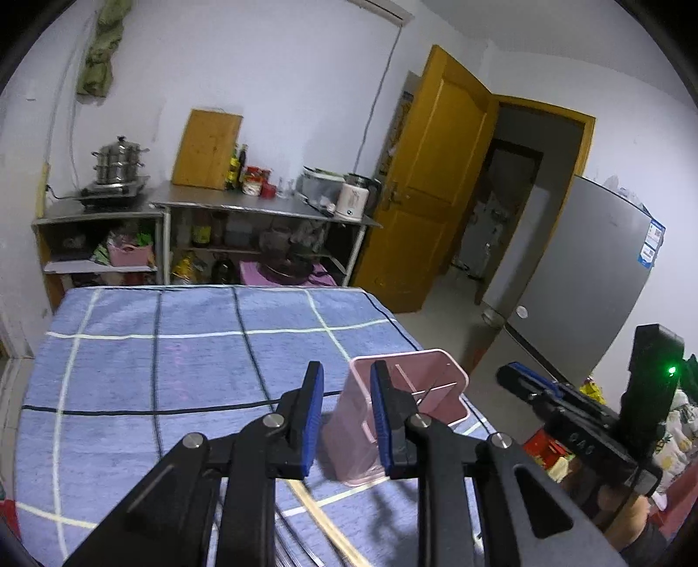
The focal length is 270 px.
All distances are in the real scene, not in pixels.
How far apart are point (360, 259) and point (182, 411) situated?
1.483 meters

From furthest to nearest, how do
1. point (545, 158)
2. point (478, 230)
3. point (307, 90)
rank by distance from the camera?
point (478, 230) > point (545, 158) > point (307, 90)

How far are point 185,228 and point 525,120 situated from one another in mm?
3518

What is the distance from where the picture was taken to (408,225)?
5.519 ft

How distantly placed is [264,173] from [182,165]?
1.599ft

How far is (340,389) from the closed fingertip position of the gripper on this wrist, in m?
0.300

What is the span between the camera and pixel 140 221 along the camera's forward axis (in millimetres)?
893

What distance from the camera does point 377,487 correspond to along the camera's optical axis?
278 mm

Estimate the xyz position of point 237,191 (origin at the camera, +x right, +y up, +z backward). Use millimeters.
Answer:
(-594, 595, -1312)

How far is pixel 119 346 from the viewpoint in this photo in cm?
31.4

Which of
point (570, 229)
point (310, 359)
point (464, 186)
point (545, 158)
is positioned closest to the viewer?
point (310, 359)

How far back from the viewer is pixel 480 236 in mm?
3526

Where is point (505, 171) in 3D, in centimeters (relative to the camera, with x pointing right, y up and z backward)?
(205.0, 163.2, -269.2)

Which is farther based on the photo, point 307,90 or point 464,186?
point 464,186

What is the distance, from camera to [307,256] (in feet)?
5.341

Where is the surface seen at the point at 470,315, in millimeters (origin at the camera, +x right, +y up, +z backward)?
(1342, -165, -2644)

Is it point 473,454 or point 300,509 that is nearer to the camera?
point 473,454

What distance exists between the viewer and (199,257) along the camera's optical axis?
1.419 metres

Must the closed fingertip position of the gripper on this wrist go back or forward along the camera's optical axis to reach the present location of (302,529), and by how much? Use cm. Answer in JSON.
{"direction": "forward", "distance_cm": 7.9}

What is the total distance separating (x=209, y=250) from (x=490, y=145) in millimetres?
3359

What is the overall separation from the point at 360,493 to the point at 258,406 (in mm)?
178

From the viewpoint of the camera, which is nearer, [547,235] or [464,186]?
[464,186]

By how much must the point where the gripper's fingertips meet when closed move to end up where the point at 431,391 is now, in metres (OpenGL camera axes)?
(0.103, -0.075, -0.166)

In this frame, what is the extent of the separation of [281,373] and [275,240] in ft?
4.164

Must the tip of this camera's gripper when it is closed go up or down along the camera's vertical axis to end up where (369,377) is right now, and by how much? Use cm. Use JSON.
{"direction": "down", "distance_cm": 5.5}

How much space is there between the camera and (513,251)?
2.573 meters

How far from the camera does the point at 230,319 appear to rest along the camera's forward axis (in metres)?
0.469
